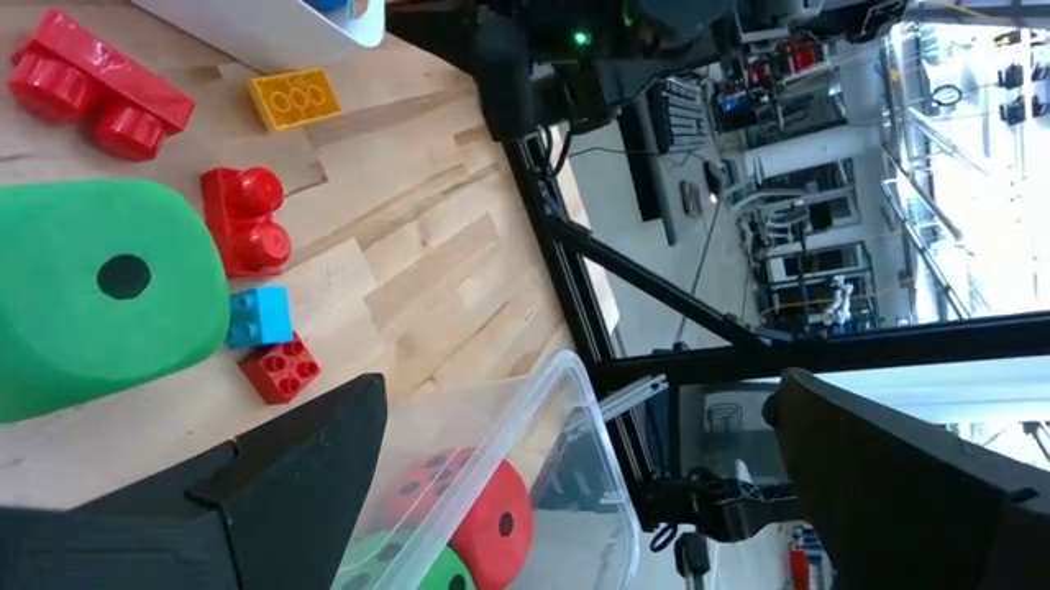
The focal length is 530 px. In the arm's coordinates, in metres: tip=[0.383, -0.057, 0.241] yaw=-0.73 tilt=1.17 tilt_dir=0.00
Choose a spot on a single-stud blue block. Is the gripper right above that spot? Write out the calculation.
Single-stud blue block: pixel (260, 317)
Where the gripper would land: (50, 434)
Error right in the picture ≈ 0.068 m
Error up in the picture ≈ 0.066 m
Picture right, in the arm's axes = (cos(yaw), sin(yaw)) = (cos(-0.73), sin(-0.73)) = (0.745, -0.667)
Picture up, in the arm's axes = (-sin(yaw), cos(yaw)) = (0.667, 0.745)
Move = error right × picture right + error up × picture up = 0.068 × (0.745, -0.667) + 0.066 × (0.667, 0.745) = (0.095, 0.004) m
Goal = tip + move = (0.383, -0.057) + (0.095, 0.004) = (0.478, -0.053) m
Length of the move = √(0.095² + 0.004²) = 0.095 m
Lined up (within 0.02 m)? 0.095 ≥ 0.02, so no
